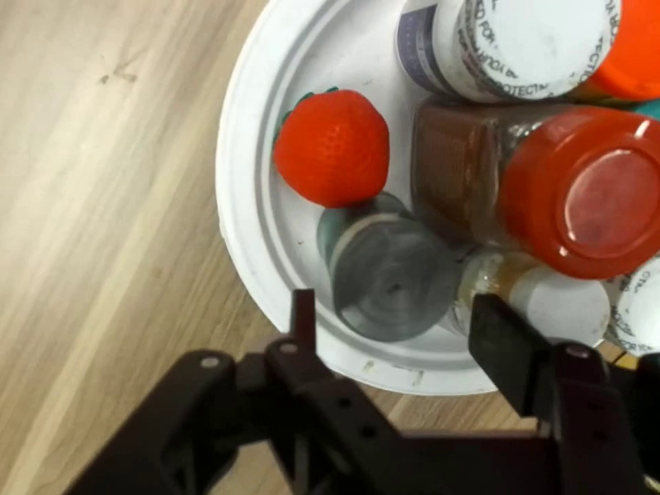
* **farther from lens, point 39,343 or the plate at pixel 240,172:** point 39,343
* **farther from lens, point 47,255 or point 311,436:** point 47,255
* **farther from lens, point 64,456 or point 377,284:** point 64,456
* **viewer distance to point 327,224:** 211 millimeters
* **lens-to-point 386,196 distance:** 213 millimeters
